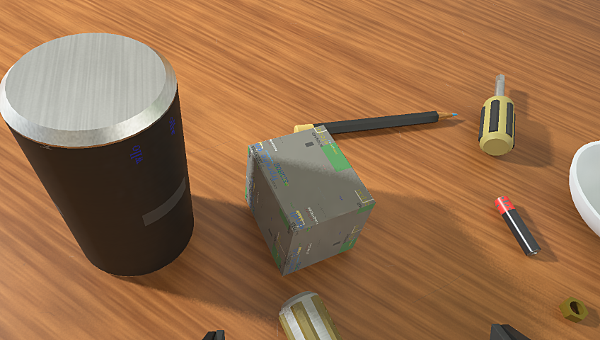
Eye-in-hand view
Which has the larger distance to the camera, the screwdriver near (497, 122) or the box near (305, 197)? the screwdriver
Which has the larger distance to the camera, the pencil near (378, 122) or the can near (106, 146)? the pencil
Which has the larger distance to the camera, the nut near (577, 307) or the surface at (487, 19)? the surface at (487, 19)
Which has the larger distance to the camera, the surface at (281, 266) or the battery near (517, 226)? the battery near (517, 226)
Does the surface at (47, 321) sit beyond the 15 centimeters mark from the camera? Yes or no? yes
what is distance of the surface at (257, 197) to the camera 0.255 meters
